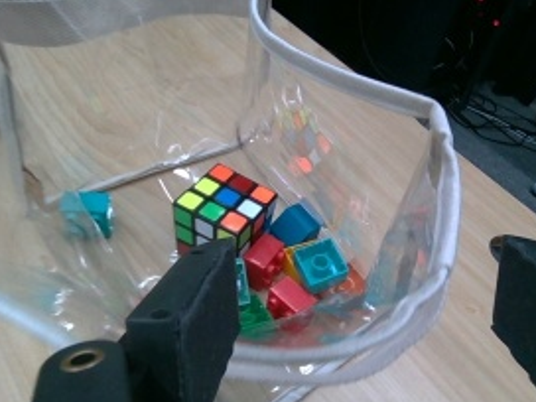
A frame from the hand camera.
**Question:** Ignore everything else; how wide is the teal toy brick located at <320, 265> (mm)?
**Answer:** My estimate is 35 millimeters.

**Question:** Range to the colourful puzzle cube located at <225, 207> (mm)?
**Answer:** 312 millimeters or so.

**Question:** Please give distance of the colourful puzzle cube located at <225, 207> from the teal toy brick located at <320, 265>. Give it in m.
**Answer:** I'd say 0.081 meters.

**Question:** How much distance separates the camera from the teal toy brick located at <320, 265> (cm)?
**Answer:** Looks like 32.1 centimeters.

